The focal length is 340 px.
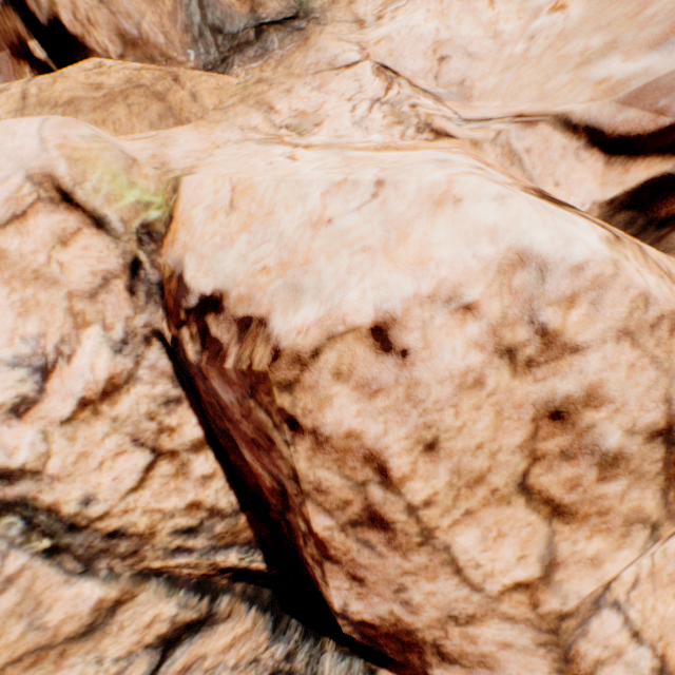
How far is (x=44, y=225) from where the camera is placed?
5.01 m

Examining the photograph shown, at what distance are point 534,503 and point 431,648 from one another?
104 inches

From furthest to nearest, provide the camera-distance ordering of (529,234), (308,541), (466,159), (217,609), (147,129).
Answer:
(147,129), (217,609), (308,541), (466,159), (529,234)

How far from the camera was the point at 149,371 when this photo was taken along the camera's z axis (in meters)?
5.30

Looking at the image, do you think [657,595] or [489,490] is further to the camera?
[657,595]

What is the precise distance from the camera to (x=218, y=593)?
6.62 meters

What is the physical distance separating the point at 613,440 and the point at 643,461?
0.40 meters

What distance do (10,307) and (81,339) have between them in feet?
3.55

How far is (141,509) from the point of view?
17.8 feet

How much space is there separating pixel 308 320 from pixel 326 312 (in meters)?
0.23

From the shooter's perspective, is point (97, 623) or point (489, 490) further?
point (97, 623)

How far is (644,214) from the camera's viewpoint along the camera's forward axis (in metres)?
4.63

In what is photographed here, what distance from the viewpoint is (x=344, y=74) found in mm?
6906

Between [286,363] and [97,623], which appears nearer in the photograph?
[286,363]

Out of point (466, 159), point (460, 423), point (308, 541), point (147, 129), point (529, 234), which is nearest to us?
point (529, 234)

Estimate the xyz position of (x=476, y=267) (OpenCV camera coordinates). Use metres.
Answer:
(1.26, -0.64, 3.06)

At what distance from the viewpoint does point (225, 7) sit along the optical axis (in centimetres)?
873

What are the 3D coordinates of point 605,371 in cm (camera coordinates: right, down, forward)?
(251, 32, 315)

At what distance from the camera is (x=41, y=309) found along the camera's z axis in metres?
4.98

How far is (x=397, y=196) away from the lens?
332cm

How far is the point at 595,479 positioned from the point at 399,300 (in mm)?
2702

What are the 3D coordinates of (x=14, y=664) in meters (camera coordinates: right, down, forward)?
(-4.71, 4.78, 4.92)

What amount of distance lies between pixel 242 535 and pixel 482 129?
26.0 ft
